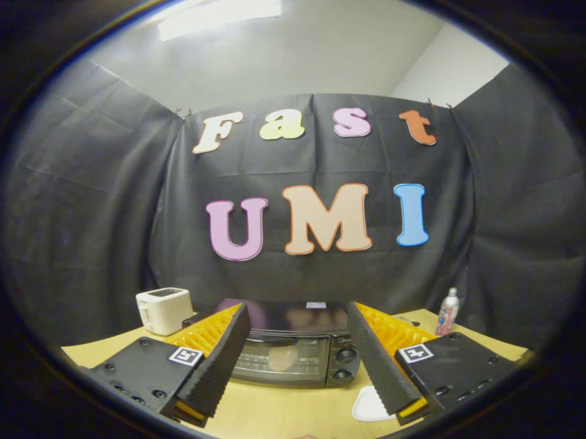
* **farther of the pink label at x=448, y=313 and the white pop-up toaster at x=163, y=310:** the white pop-up toaster
